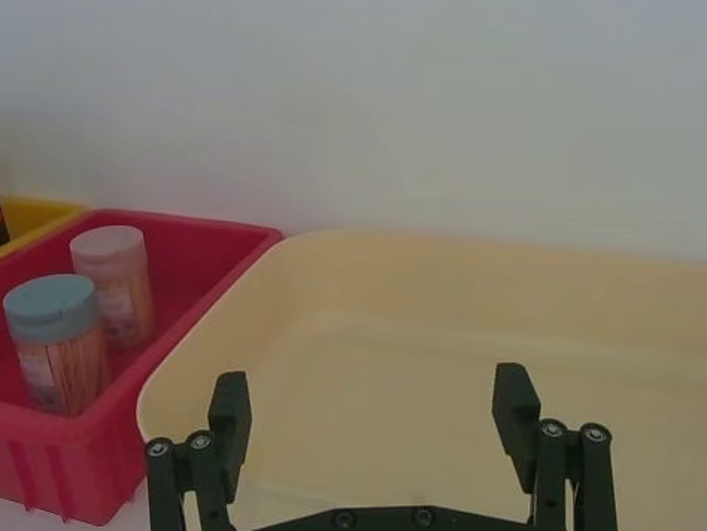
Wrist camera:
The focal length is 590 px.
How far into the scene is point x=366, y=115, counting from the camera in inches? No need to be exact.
~16 inches.
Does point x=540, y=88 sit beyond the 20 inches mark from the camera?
No.
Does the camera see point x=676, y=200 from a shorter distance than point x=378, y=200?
Yes.
